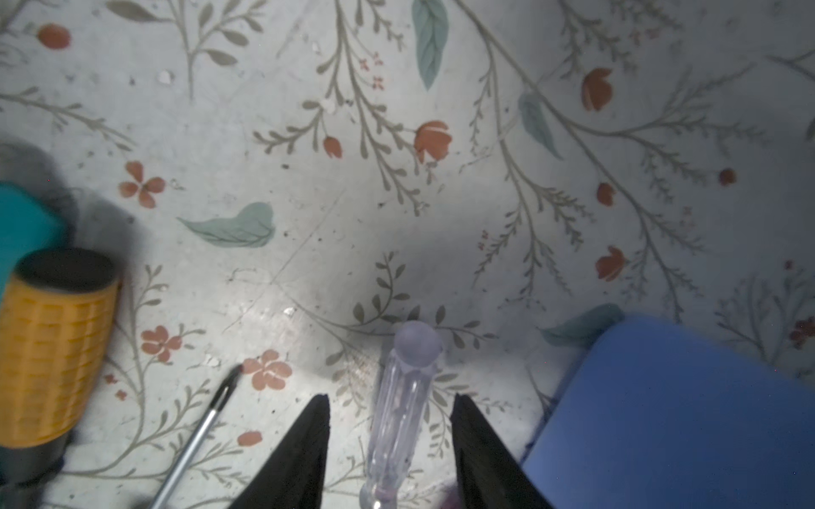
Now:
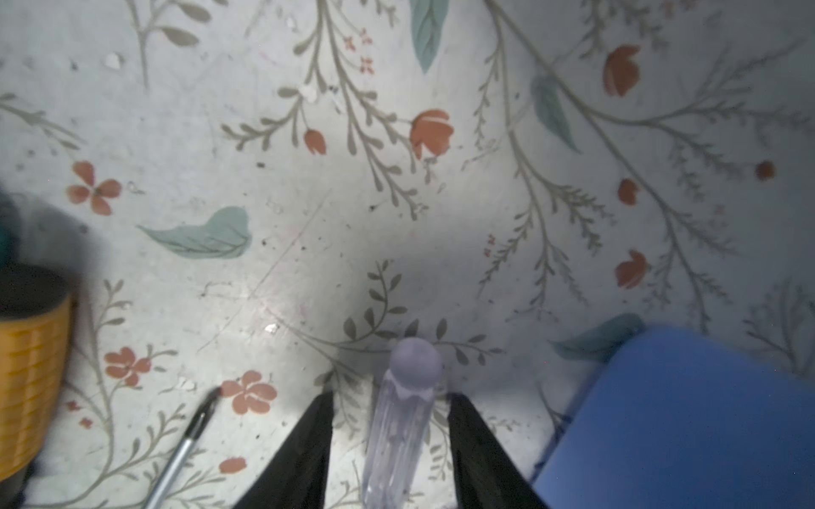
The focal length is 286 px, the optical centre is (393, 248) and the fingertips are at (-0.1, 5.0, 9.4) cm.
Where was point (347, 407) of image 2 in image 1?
[355, 386]
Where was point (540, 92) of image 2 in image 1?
[526, 107]
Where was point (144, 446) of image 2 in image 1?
[171, 418]
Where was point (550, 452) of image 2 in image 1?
[539, 432]
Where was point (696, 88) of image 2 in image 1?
[663, 104]
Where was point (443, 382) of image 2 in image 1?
[442, 364]
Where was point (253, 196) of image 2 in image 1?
[277, 193]
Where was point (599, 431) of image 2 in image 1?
[582, 409]
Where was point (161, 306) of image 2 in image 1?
[194, 289]
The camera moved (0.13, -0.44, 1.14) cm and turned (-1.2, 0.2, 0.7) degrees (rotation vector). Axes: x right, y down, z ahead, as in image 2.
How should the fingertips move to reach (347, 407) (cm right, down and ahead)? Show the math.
In image 1: (355, 386)
Lens distortion: small
With the camera's turn undone = (355, 386) rotated by (1.2, -0.2, -0.7) degrees = (356, 379)
Parallax in y = 379 - 407 = -28 px
Pixels from centre = 379 - 248 = 131 px
Depth = (focal length · move down - pixels from centre · move ahead) / parallax = (286 · (-0.44) - 131 · 1.14) / (-28) = (-125.84 - 149.34) / (-28) = -275.18 / (-28) = 9.8 cm
Right of the camera ≈ -1.6 cm
Down from the camera ≈ 5.1 cm
Offset = (right, down, depth) - fingertips = (-1.6, 5.1, 9.8) - (-0.1, 5.0, 9.4) = (-1.5, 0.1, 0.4) cm
Is that point where the fingertips would close? yes
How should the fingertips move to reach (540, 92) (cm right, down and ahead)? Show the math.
In image 1: (526, 107)
Lens distortion: small, but non-square pixels can throw off triangulation
Depth ≈ 7.6 cm
Right of the camera ≈ 3.9 cm
Down from the camera ≈ -3.9 cm
Offset = (right, down, depth) - fingertips = (3.9, -3.9, 7.6) - (-0.1, 5.0, 9.4) = (4.0, -8.9, -1.8) cm
Is that point where the fingertips would close? no
